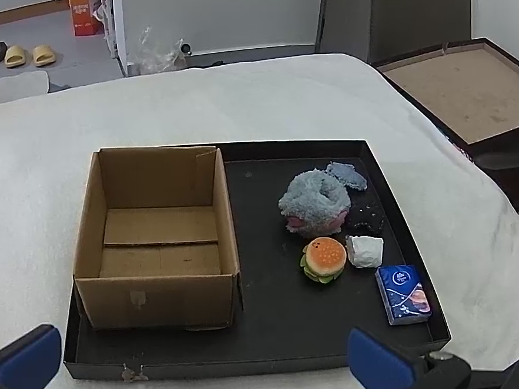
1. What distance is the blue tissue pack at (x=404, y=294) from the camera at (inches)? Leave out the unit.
17.7
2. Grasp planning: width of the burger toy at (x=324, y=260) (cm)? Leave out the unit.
4.9
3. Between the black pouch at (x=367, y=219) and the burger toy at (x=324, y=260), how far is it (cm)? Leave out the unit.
11.0
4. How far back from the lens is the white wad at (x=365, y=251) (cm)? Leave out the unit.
48.3
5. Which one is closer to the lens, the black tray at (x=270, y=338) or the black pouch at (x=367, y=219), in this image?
black tray
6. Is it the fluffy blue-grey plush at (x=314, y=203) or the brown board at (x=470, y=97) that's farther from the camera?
brown board
